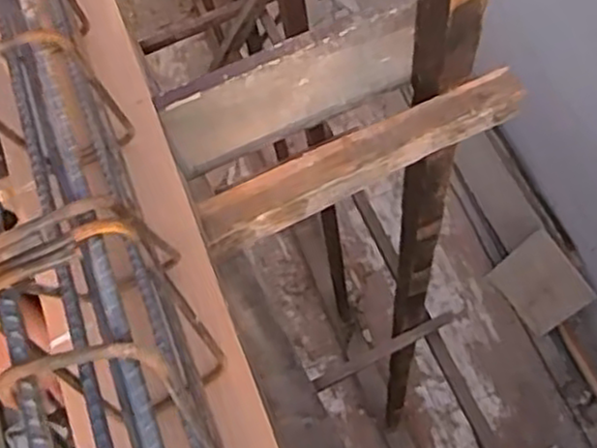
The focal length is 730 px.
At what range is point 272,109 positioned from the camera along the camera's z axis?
0.864 metres

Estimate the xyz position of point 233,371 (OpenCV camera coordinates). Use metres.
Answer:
(-0.053, 0.125, 0.647)

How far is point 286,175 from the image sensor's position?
83.3 cm

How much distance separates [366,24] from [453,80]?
0.391 feet

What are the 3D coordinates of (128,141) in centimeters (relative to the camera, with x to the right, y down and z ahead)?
(-16.2, -8.1, 71.6)

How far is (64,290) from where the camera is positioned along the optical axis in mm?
567

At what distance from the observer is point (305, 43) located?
2.555ft

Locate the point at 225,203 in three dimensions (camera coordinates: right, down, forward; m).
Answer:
(-0.079, -0.025, 0.825)

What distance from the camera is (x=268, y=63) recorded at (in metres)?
0.775

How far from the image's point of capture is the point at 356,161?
82.6 centimetres

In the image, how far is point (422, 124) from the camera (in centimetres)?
83.0

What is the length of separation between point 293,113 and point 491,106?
0.238 meters

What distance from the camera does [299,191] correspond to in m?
0.825

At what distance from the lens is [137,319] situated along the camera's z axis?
2.156 feet
